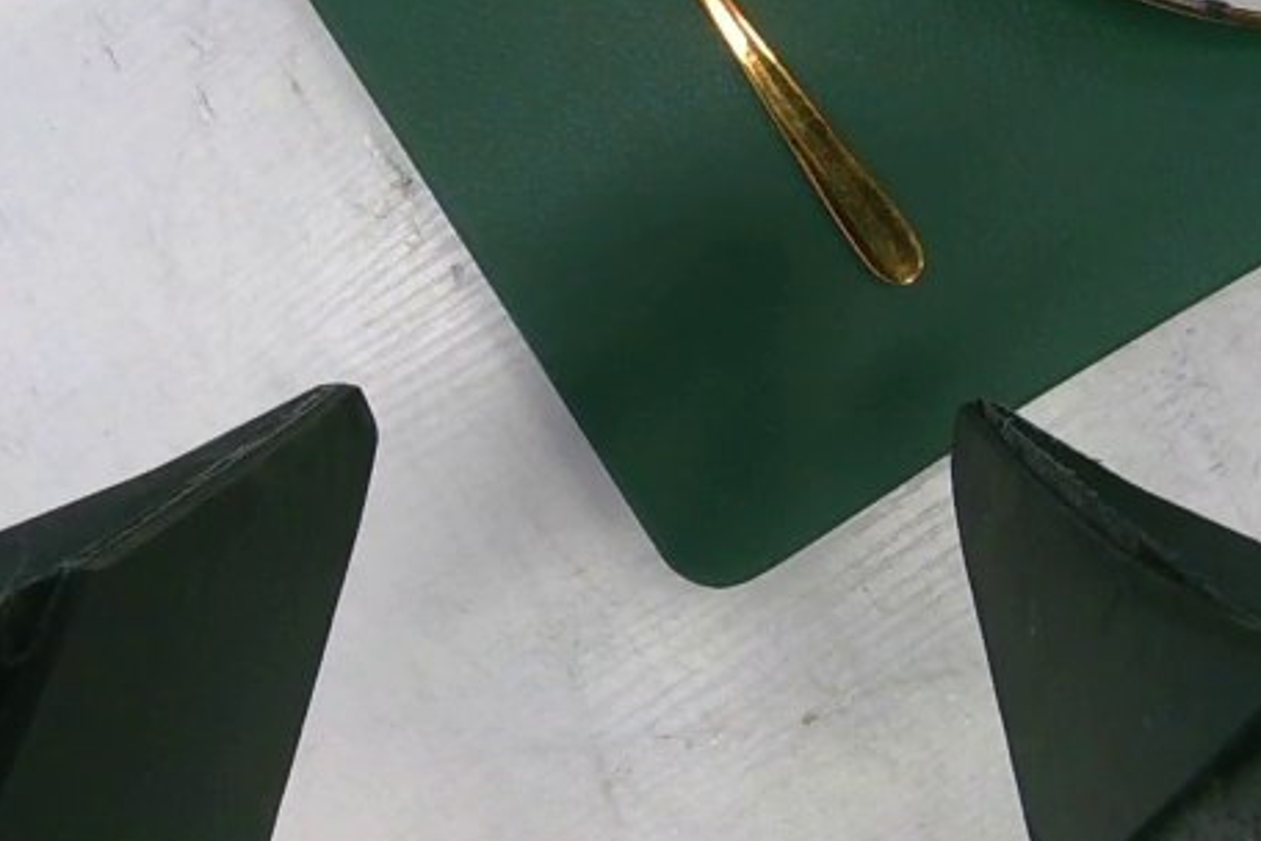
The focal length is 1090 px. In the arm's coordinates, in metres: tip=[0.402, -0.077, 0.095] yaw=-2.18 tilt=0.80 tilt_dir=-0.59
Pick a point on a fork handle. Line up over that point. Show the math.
Fork handle: at (783, 120)
Where the gripper would land: (682, 348)
Error right in the picture: about 0.020 m
Error up in the picture: about 0.047 m
Picture right, in the arm's axes = (cos(yaw), sin(yaw)) = (cos(-2.18), sin(-2.18)) = (-0.572, -0.820)
Picture up, in the arm's axes = (-sin(yaw), cos(yaw)) = (0.820, -0.572)
Move = error right * picture right + error up * picture up = 0.020 * (-0.572, -0.820) + 0.047 * (0.820, -0.572) = (0.027, -0.043) m
New position = tip + move = (0.402, -0.077) + (0.027, -0.043) = (0.429, -0.120) m
Distance to move = sqrt(0.027^2 + (-0.043)^2) = 0.051 m
Lined up before the move (within 0.02 m)? 0.051 >= 0.02, so no
